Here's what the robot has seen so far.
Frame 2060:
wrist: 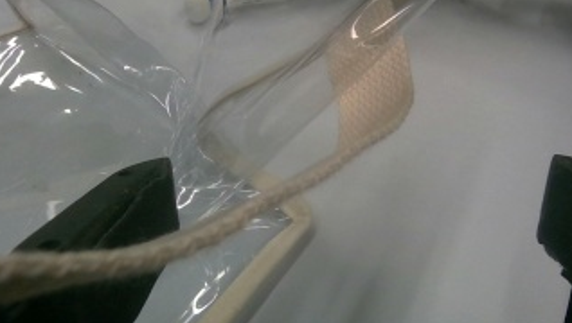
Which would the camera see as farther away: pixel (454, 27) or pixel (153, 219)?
pixel (454, 27)
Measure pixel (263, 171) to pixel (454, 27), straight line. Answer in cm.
approx. 21.6 cm
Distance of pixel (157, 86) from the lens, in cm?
approx. 24.2 cm
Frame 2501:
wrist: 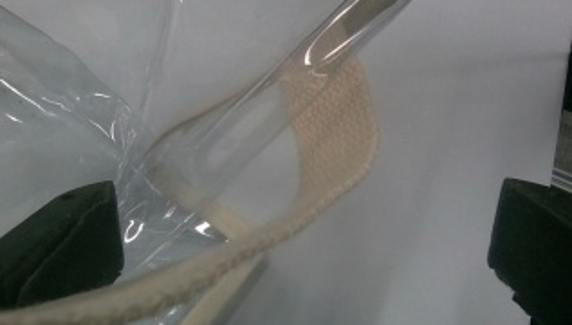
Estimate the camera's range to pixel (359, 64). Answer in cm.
approx. 28.7 cm
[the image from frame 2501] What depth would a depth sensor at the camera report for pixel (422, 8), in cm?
approx. 38.6 cm
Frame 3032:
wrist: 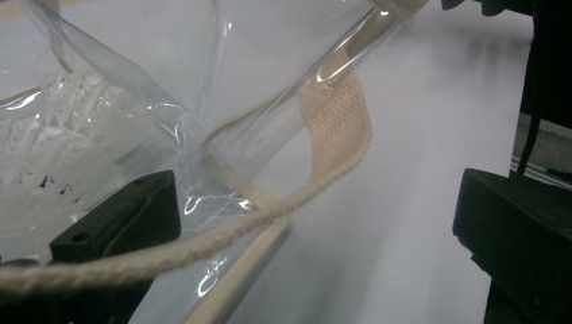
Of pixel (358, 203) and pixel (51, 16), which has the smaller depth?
pixel (358, 203)
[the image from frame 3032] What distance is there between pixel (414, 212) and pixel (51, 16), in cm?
approx. 41.4 cm
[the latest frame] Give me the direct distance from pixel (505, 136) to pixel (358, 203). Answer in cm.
approx. 16.1 cm
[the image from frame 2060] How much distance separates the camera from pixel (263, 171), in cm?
approx. 20.1 cm
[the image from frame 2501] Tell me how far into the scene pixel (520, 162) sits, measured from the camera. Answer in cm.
approx. 24.9 cm
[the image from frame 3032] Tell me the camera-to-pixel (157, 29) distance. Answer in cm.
approx. 32.7 cm
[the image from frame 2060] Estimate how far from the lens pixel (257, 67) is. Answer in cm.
approx. 25.9 cm
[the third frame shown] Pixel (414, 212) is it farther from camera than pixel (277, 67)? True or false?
false
